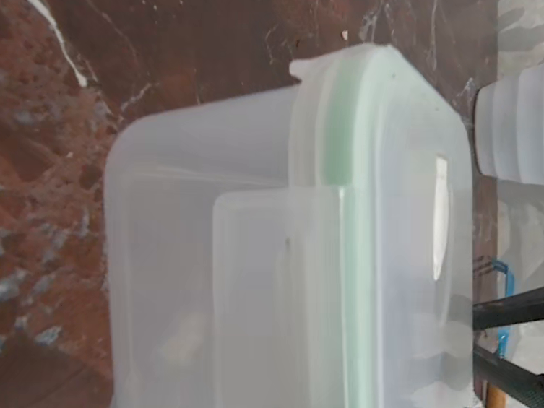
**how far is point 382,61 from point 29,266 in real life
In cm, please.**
Around 9.4 centimetres

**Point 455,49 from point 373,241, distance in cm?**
Around 42.6 centimetres

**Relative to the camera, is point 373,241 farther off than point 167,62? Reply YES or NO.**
NO

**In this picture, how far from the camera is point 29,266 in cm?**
Around 12.3 centimetres

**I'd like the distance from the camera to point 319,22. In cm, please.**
Around 24.5 centimetres

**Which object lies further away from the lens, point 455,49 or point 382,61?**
Point 455,49

